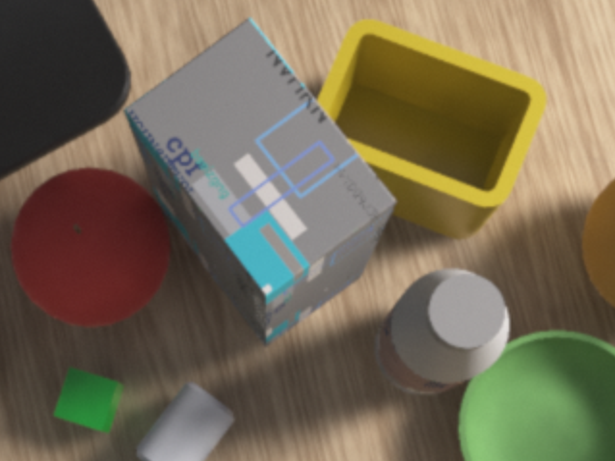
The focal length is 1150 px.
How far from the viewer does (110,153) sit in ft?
2.01

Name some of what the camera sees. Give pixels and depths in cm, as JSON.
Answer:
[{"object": "plug", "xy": [182, 438], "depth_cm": 54.8}, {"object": "box", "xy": [259, 180], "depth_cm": 44.2}]

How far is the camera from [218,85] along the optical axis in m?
0.45

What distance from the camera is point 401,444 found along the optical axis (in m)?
0.59

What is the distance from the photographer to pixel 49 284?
1.748 feet

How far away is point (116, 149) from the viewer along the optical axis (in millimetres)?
614
